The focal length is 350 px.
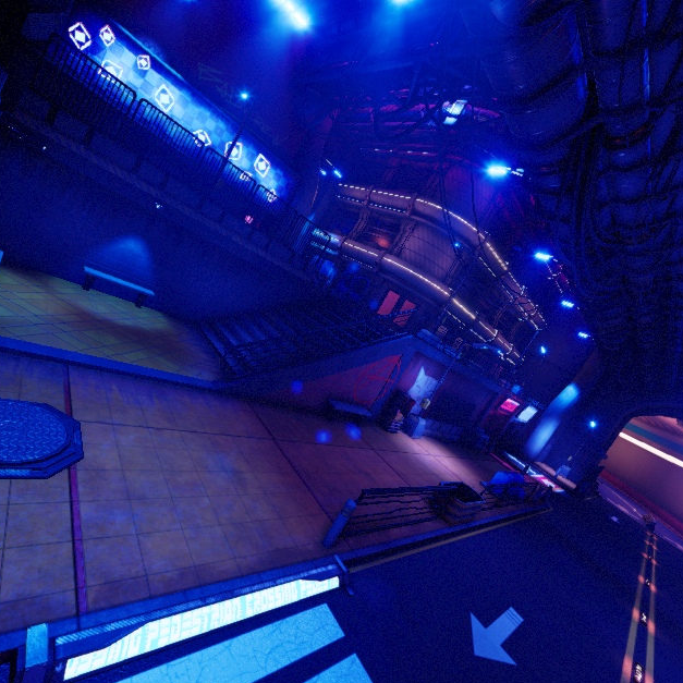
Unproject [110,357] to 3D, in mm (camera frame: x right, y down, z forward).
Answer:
(-6213, 438, 9366)

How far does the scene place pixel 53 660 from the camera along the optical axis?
11.5 ft

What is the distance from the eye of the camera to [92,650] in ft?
12.3

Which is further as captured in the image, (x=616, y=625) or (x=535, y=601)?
(x=616, y=625)

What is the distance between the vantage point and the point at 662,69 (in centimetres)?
744

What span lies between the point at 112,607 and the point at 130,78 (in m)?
20.8

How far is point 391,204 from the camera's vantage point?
87.7 feet

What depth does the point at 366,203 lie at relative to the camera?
1122 inches

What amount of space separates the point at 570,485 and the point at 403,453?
86.1ft

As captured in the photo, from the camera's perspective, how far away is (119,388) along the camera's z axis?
8.46 m

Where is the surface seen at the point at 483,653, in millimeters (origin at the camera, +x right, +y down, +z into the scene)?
(2852, 6276, 7059)

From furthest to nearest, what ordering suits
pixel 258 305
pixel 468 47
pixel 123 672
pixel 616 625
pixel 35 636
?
pixel 258 305
pixel 616 625
pixel 468 47
pixel 123 672
pixel 35 636

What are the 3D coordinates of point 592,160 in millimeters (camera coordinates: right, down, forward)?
(6478, -4678, 9005)

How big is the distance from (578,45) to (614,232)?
301 inches

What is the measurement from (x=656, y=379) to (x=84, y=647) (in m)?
38.1

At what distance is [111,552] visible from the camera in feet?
15.7

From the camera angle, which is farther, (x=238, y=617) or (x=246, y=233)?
(x=246, y=233)

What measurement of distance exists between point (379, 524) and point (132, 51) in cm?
2190

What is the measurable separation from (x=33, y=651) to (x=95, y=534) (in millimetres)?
1526

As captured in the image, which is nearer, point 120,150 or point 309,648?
point 309,648

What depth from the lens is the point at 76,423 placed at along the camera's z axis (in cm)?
660

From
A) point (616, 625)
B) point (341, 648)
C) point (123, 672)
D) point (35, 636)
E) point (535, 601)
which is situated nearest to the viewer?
point (35, 636)

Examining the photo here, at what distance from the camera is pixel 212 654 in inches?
177
